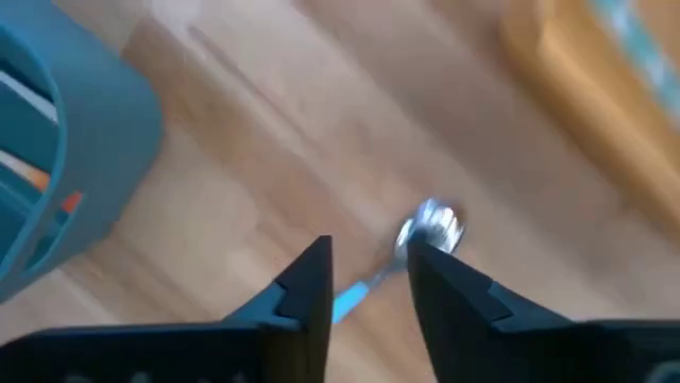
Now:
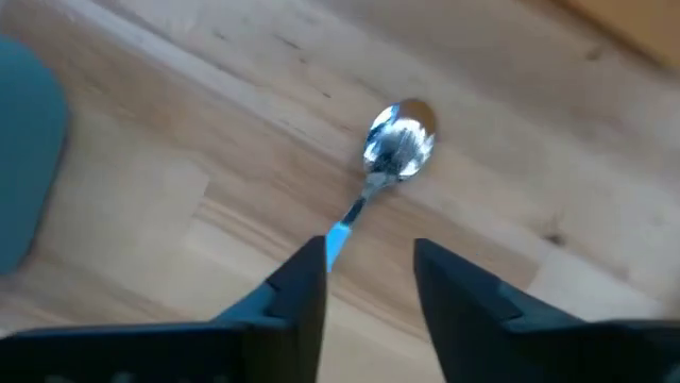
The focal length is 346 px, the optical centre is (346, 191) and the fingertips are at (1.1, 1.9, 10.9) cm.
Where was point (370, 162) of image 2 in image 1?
[400, 244]
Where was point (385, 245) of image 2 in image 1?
[394, 308]
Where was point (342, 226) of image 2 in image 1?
[363, 284]
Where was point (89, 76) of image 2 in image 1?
[188, 108]
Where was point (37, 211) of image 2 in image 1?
[122, 204]
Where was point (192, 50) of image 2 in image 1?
[279, 112]
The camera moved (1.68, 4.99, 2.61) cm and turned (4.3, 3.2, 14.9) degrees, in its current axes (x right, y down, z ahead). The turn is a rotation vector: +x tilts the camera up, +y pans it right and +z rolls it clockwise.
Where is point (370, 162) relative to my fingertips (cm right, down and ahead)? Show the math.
Same point in image 1: (400, 244)
Lens distortion: small
With the camera's turn undone = (400, 244) rotated by (-4.3, -3.2, -14.9) degrees = (396, 257)
Disparity in y = 257 - 162 = 95 px
Pixels from centre = 257 - 191 = 66 px
Depth = (focal length * move down - pixels from centre * move ahead) / disparity = (346 * 4.99 - 66 * 2.61) / 95 = (1726.54 - 172.26) / 95 = 1554.28 / 95 = 16.4 cm
Right of the camera = (x - centre x) * depth / focal length = (370 - 346) * 16.4 / 346 = 1.1 cm
Down from the camera = (y - centre y) * depth / focal length = (162 - 191) * 16.4 / 346 = -1.4 cm
Offset = (right, down, depth) - fingertips = (1.1, -1.4, 16.4) - (1.1, 1.9, 10.9) = (0.0, -3.3, 5.5) cm
Is that point where the fingertips would close? no
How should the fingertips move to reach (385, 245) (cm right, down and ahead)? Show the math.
Same point in image 1: (394, 308)
Lens distortion: small
With the camera's turn undone = (394, 308) rotated by (-4.3, -3.2, -14.9) degrees = (408, 322)
Disparity in y = 322 - 245 = 77 px
Pixels from centre = 322 - 191 = 131 px
Depth = (focal length * move down - pixels from centre * move ahead) / disparity = (346 * 4.99 - 131 * 2.61) / 77 = (1726.54 - 341.91) / 77 = 1384.63 / 77 = 18.0 cm
Right of the camera = (x - centre x) * depth / focal length = (385 - 346) * 18.0 / 346 = 2.0 cm
Down from the camera = (y - centre y) * depth / focal length = (245 - 191) * 18.0 / 346 = 2.8 cm
Offset = (right, down, depth) - fingertips = (2.0, 2.8, 18.0) - (1.1, 1.9, 10.9) = (0.9, 0.9, 7.1) cm
Is that point where the fingertips would close? no
